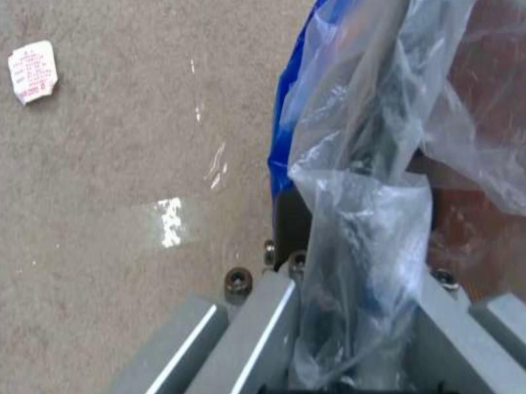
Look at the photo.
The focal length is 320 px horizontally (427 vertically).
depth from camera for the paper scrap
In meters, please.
~0.352m
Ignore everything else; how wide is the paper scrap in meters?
~0.047m
